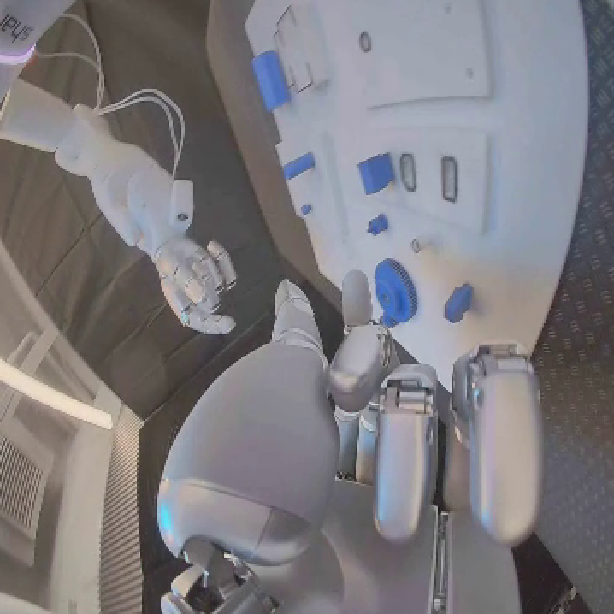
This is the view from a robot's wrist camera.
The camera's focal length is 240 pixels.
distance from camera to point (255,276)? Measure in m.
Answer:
1.30
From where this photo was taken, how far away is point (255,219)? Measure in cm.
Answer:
118
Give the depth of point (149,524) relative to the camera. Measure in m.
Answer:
0.76
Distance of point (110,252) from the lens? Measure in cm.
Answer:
93
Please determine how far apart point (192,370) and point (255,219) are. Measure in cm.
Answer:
80
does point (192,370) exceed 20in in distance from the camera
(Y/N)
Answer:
Y
